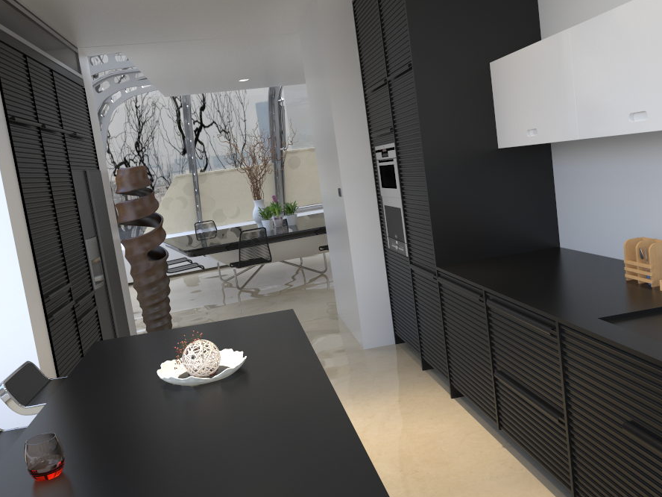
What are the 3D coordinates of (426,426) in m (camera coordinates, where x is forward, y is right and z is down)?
(3.83, 0.55, 1.03)

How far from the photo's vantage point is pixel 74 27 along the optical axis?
5180 millimetres

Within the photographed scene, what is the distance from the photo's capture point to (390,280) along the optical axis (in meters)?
5.48

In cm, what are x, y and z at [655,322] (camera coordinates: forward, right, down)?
(244, 119, 27)

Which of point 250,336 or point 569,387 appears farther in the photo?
point 250,336

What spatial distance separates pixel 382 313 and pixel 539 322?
9.26 feet

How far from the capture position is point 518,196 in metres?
4.13

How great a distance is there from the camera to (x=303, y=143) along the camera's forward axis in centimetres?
1239

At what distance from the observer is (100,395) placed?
7.83ft

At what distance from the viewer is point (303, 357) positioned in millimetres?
2524

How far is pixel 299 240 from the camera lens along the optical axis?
909 cm

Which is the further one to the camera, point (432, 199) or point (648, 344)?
point (432, 199)

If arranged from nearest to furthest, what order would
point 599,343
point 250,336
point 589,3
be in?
point 599,343, point 250,336, point 589,3

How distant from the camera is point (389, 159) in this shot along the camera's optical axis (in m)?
4.83

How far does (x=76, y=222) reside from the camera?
4.98 m

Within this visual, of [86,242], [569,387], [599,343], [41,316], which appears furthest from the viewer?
[86,242]

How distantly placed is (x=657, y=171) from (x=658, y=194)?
11 cm

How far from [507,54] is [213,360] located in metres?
2.70

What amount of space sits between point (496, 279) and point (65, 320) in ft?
9.07

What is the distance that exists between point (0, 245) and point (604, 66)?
10.4ft

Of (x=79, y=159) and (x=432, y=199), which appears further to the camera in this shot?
(x=79, y=159)

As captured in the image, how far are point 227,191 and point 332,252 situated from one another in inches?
227

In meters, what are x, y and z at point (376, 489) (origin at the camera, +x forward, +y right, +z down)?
(1.45, 0.10, 0.53)
